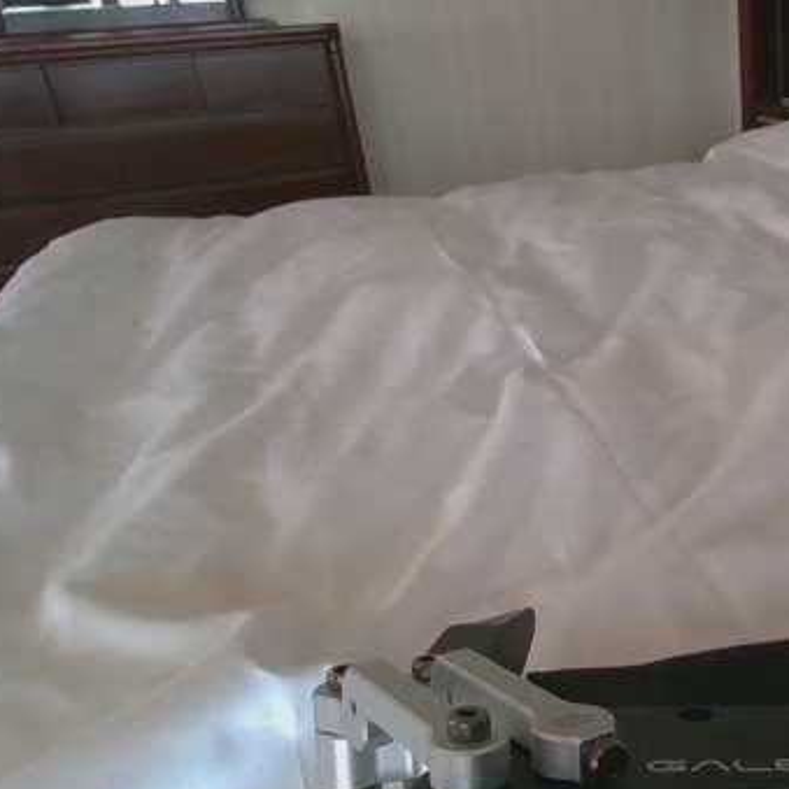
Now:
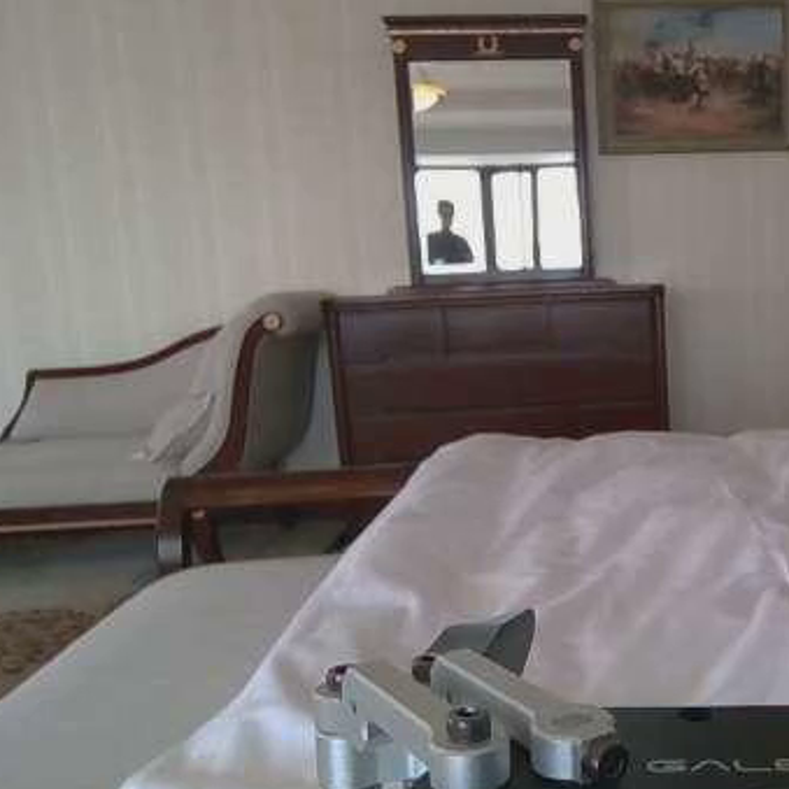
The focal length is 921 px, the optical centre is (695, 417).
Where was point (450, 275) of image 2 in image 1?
[49, 21]
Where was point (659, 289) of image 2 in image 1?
[333, 30]
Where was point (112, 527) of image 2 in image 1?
out of view
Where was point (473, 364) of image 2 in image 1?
[103, 136]
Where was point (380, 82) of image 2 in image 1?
out of view
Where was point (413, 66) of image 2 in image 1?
out of view
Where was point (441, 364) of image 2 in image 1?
[56, 139]
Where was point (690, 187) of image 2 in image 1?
out of view
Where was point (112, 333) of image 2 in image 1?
out of view
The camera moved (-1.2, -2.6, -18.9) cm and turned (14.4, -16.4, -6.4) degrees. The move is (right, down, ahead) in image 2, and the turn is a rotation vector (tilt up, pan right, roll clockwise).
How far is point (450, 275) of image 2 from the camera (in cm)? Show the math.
In image 1: (49, 21)
Lens distortion: too large to triangulate
Depth ≈ 356.1 cm
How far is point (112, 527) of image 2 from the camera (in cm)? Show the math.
In image 1: out of view, so can't triangulate
Depth ≈ 284.5 cm
